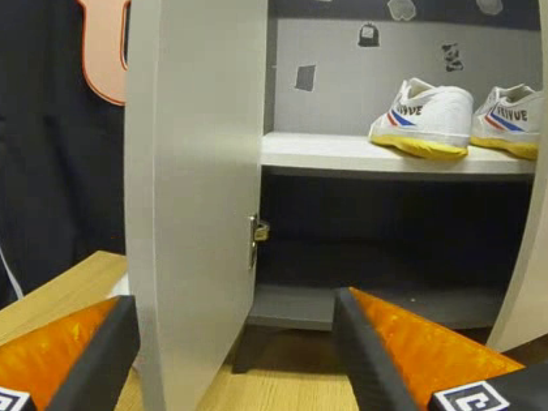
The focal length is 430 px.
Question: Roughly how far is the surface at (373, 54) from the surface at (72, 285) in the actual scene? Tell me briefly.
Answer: The distance is about 73.8 centimetres.

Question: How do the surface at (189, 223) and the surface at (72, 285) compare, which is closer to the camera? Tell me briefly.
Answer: the surface at (189, 223)

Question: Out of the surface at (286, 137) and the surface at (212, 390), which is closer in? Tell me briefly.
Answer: The surface at (212, 390) is closer to the camera.

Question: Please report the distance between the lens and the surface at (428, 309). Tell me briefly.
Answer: It's roughly 49.9 centimetres from the lens.

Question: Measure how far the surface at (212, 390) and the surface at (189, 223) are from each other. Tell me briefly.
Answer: About 32.9 centimetres.

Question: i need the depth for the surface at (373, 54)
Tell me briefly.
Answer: Depth: 63.0 centimetres.

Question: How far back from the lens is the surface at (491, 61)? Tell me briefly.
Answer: Roughly 60.5 centimetres from the viewpoint.

